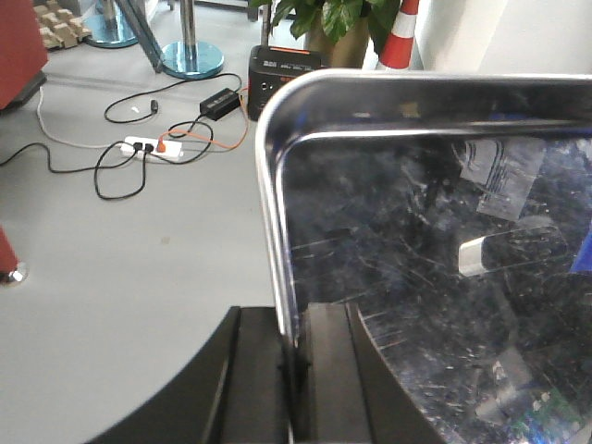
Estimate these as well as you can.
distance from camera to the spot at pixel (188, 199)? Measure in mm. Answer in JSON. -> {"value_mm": 1567}
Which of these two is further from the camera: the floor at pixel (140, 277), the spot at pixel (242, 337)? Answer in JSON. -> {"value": "floor at pixel (140, 277)"}
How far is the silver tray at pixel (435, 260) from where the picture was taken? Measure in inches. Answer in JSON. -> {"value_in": 8.8}
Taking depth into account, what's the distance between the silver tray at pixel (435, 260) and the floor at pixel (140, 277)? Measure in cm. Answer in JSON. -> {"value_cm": 123.2}
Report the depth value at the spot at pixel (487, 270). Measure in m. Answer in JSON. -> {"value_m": 0.228}
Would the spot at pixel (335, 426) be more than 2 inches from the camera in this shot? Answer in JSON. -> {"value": true}
